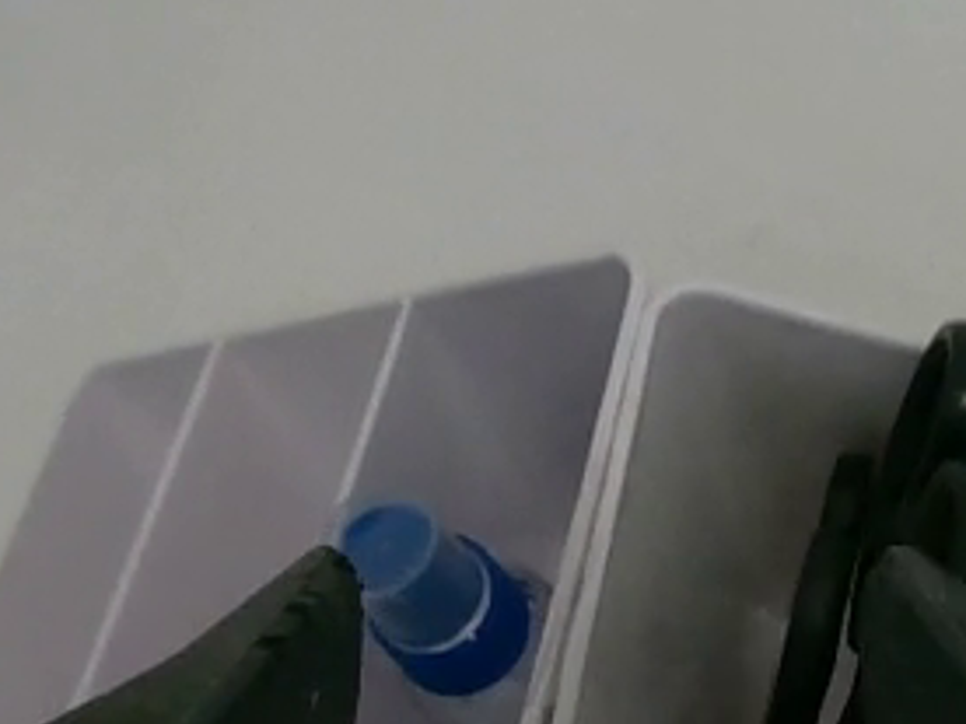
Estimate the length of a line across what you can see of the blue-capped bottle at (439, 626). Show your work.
True size ≈ 2.2 cm
Edges: (394, 660), (512, 572)
Size in pixels = √((512 - 394)² + (660 - 572)²) = 147 px
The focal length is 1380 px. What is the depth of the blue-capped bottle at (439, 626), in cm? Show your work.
Depth = focal length · true size / size in pixels = 1380 · 2.2 / 147 = 20.7 cm
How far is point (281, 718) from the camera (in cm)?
11.2
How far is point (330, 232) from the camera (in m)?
0.395
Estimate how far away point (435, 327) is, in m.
0.235
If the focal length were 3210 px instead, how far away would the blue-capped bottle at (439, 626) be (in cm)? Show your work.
Depth = focal length · true size / size in pixels = 3210 · 2.2 / 147 = 48.0 cm
